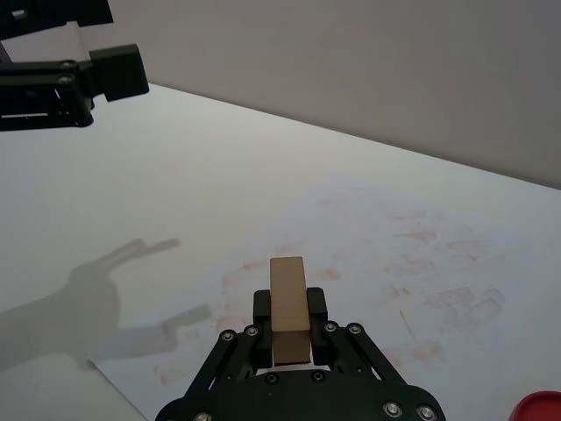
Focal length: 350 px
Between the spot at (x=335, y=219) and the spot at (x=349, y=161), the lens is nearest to the spot at (x=335, y=219).
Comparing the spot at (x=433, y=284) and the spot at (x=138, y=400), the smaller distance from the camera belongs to the spot at (x=138, y=400).
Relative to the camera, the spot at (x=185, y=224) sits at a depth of 32.6 cm.
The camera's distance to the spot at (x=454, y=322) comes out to 23.8 cm.
